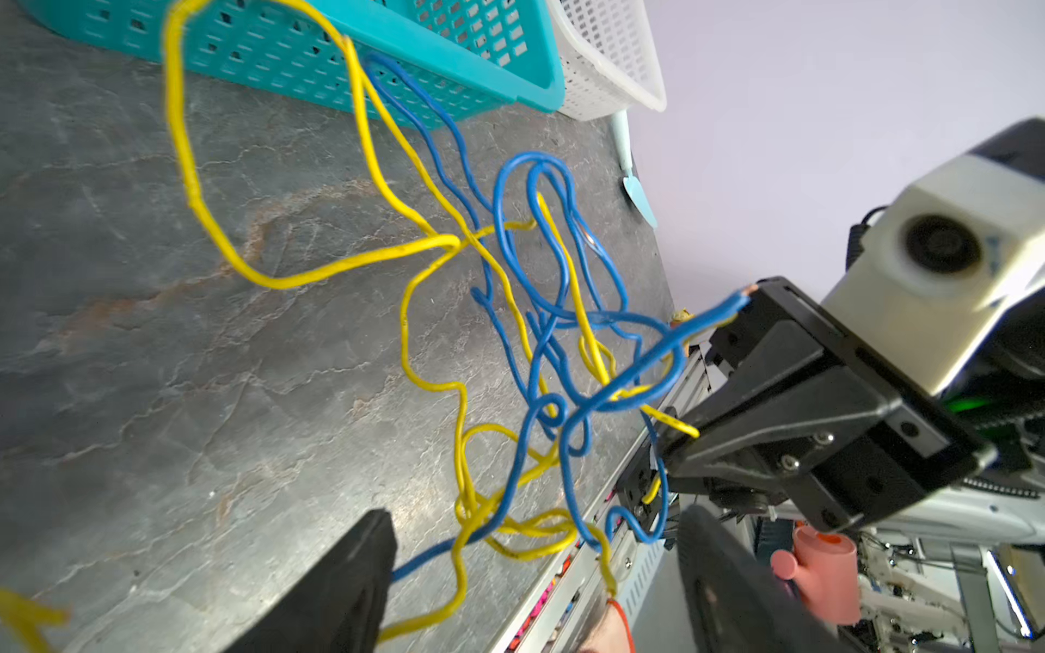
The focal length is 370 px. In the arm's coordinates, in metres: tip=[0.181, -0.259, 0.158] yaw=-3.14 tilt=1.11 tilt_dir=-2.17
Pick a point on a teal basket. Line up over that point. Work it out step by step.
Teal basket: at (452, 55)
Going straight down, the gripper lands at: (526, 534)
Error right in the image ≈ -0.014 m
Error up in the image ≈ 0.181 m
Image right, in the arm's axes = (cos(yaw), sin(yaw)) = (cos(-3.14), sin(-3.14)) = (-1.000, -0.002)
Image up, in the arm's axes = (-sin(yaw), cos(yaw)) = (0.002, -1.000)
Move = error right * image right + error up * image up = -0.014 * (-1.000, -0.002) + 0.181 * (0.002, -1.000) = (0.014, -0.181) m
Goal = tip + move = (0.181, -0.259) + (0.014, -0.181) = (0.195, -0.440) m
Distance to move = sqrt(0.014^2 + (-0.181)^2) = 0.182 m
Lined up already (within 0.02 m)? 0.182 >= 0.02, so no
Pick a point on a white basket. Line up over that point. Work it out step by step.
White basket: at (622, 78)
Going straight down, the gripper lands at: (526, 534)
Error right in the image ≈ 0.166 m
Error up in the image ≈ 0.337 m
Image right, in the arm's axes = (cos(yaw), sin(yaw)) = (cos(-3.14), sin(-3.14)) = (-1.000, -0.002)
Image up, in the arm's axes = (-sin(yaw), cos(yaw)) = (0.002, -1.000)
Move = error right * image right + error up * image up = 0.166 * (-1.000, -0.002) + 0.337 * (0.002, -1.000) = (-0.165, -0.337) m
Goal = tip + move = (0.181, -0.259) + (-0.165, -0.337) = (0.016, -0.596) m
Distance to move = sqrt((-0.165)^2 + (-0.337)^2) = 0.375 m
Lined up already (within 0.02 m)? 0.375 >= 0.02, so no
